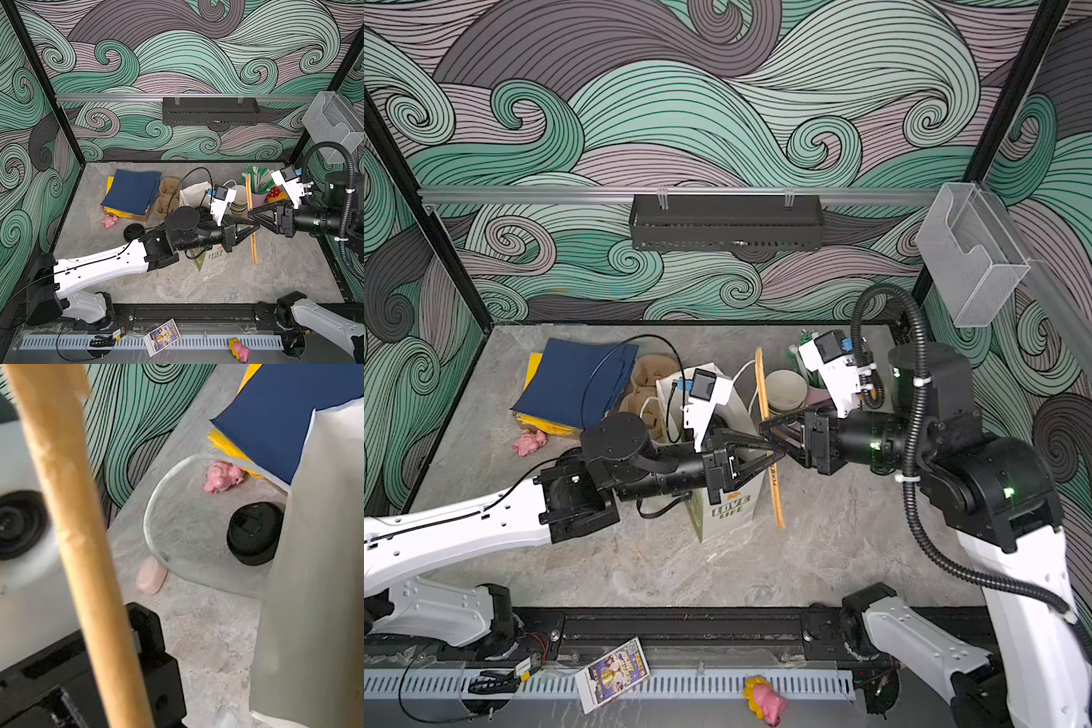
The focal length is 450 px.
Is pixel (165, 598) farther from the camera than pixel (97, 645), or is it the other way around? Pixel (165, 598).
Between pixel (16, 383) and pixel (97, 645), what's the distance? About 0.036 m.
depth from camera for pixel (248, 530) About 0.633 m.
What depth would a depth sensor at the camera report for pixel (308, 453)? About 0.326 m.
